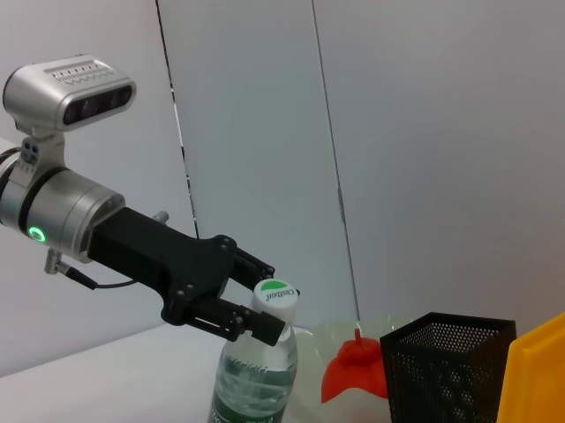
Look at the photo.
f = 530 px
Need the camera-distance difference: the surface at [396, 48] minus the surface at [61, 218].
By about 21.7 cm.

Need the camera-distance difference: the surface at [467, 69] minus the surface at [62, 100].
By about 19.0 cm.

Need the camera-distance difference: the surface at [335, 186] minus the surface at [479, 73].
By about 19.1 cm.

What's the as-the-crow-flies distance from the surface at [479, 73] to the surface at [62, 100]?
38.7 cm

Along the viewing direction, how far away is the surface at [518, 139]?
51.5 cm, roughly.

